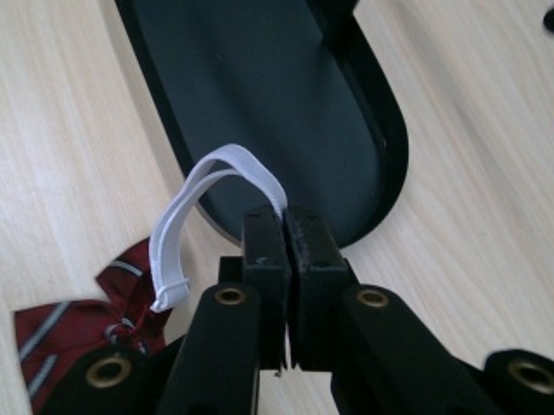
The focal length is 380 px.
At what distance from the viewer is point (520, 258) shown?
0.299 m

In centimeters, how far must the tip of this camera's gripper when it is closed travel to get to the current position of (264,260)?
3.4

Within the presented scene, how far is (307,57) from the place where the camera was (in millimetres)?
294

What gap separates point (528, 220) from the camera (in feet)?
1.010

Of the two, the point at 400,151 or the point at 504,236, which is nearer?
the point at 400,151

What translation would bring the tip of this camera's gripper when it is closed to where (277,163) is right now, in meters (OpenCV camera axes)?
(0.002, -0.038, 0.160)

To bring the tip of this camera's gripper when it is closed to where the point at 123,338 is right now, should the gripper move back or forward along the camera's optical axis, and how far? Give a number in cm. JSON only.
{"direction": "forward", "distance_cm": 11.3}

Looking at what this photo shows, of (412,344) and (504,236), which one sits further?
(504,236)

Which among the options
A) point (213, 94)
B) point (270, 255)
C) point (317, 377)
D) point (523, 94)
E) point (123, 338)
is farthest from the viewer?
point (523, 94)

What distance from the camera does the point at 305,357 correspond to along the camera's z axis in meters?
0.079

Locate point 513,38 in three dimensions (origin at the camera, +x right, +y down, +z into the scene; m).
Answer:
(0.203, -0.146, 0.343)

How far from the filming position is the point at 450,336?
0.903 feet

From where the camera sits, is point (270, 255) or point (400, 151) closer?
point (270, 255)

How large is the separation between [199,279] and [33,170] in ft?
0.440

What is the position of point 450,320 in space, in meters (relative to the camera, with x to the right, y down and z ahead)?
(0.122, 0.080, 0.277)

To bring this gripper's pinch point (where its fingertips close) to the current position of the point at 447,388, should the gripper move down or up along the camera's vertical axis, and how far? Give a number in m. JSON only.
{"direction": "down", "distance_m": 0.017}

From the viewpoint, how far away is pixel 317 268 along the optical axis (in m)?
0.076

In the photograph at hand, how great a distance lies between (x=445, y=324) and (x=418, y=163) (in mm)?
119

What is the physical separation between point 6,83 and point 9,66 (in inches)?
0.54

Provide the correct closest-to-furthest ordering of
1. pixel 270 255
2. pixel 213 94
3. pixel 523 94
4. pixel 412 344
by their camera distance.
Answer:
pixel 412 344 → pixel 270 255 → pixel 213 94 → pixel 523 94

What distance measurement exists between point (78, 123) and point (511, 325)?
0.340 meters

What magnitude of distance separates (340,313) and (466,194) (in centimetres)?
26.8

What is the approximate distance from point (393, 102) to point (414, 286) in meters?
0.130

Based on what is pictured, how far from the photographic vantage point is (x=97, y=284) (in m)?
0.233

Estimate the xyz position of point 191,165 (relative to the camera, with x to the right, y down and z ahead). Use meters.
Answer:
(-0.060, -0.030, 0.259)

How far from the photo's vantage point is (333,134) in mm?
286

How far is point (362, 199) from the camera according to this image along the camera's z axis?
28.1cm
